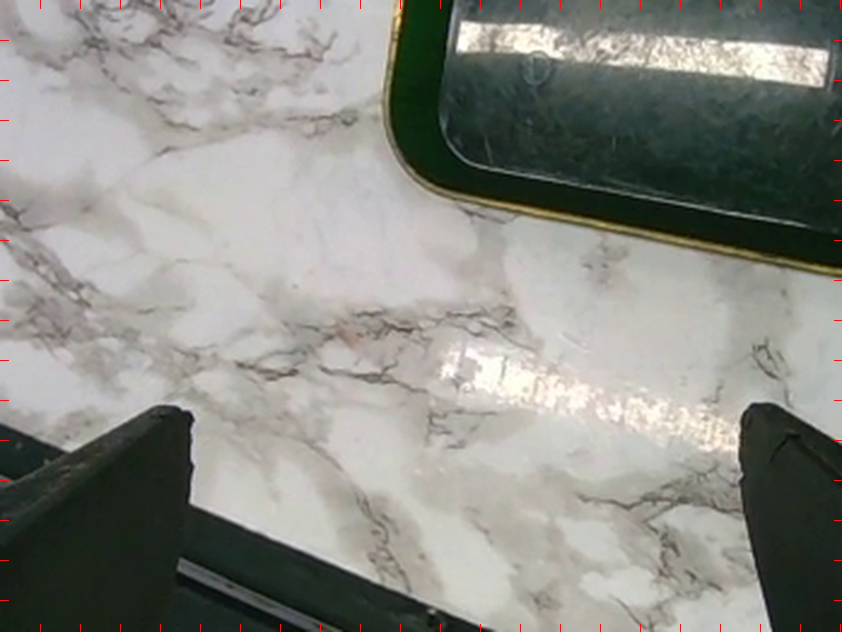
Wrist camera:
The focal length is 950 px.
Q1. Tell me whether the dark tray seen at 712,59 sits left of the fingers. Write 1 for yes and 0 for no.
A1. 0

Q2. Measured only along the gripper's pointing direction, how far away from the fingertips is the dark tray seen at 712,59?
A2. 0.160 meters

